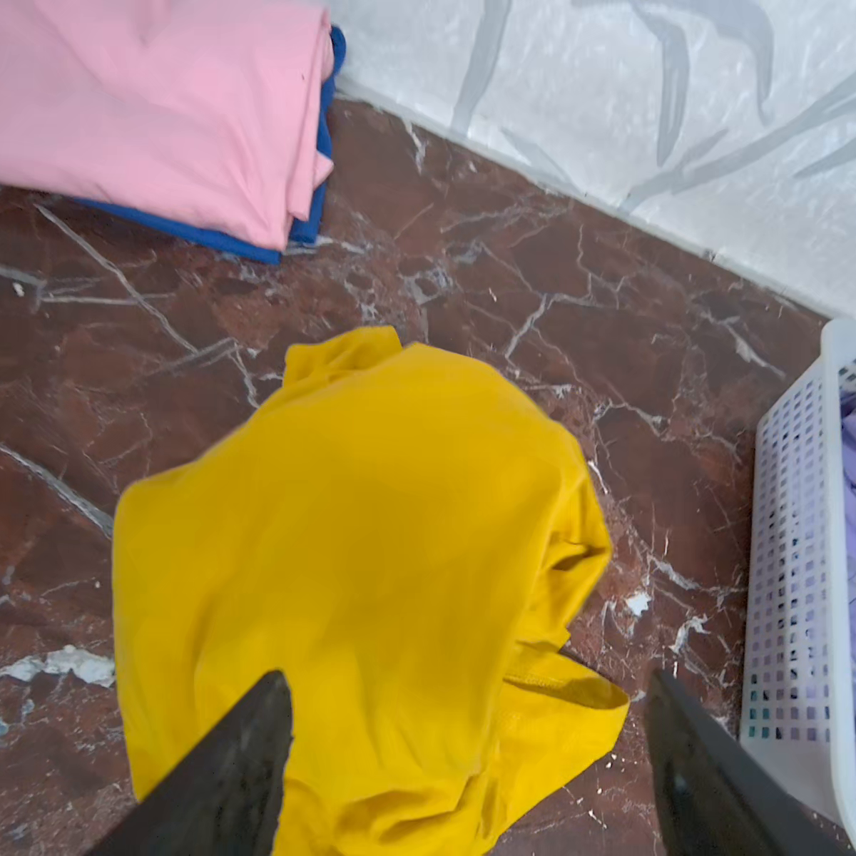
Which side of the white perforated basket located at (x=790, y=518) do I nudge, left or right, so it ends up closer to the middle of the image?
Right.
Suppose another picture is butted against this photo's left edge. Is the white perforated basket located at (x=790, y=518) nearer that shared border than the opposite edge?
No.
Would the folded pink t-shirt located at (x=118, y=111) be on the left or right hand side of a person looking over the camera's shoulder?
Left.
